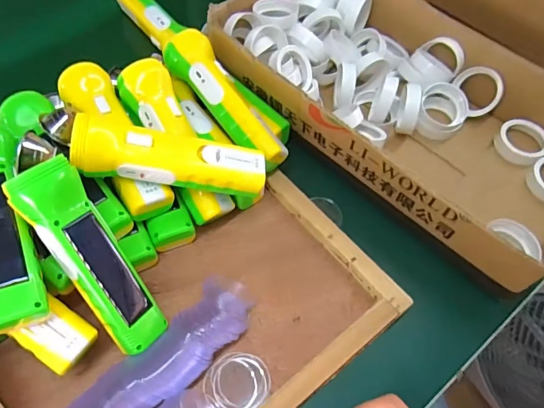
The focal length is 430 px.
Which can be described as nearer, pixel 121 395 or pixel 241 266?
pixel 121 395

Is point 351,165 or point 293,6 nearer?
point 351,165

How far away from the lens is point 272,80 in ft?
1.47

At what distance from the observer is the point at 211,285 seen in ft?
1.20

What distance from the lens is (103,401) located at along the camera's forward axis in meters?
0.30

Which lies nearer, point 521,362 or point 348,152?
point 348,152

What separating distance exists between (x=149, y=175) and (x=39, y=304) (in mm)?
132

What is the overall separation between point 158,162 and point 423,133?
31.7 cm

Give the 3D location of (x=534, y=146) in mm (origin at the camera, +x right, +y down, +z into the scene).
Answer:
(290, -63, 516)

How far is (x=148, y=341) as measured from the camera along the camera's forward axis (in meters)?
0.34

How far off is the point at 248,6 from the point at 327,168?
21.1cm

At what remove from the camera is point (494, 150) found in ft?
1.70

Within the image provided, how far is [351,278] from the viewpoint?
0.42 metres

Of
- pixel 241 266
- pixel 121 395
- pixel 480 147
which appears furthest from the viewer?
pixel 480 147

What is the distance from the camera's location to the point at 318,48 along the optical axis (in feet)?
1.64

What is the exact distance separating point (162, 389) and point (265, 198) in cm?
21.2

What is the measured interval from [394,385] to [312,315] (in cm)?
11.7

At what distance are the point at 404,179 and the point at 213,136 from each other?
0.616 ft

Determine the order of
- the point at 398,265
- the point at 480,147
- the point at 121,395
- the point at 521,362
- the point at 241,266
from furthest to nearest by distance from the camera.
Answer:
the point at 521,362
the point at 480,147
the point at 398,265
the point at 241,266
the point at 121,395

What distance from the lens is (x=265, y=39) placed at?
0.49 metres

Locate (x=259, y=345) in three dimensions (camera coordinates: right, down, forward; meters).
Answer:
(-0.011, 0.124, 0.375)

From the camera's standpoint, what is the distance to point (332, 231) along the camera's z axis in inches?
16.66

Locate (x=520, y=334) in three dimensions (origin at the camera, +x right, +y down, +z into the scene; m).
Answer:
(0.351, 0.188, 0.639)
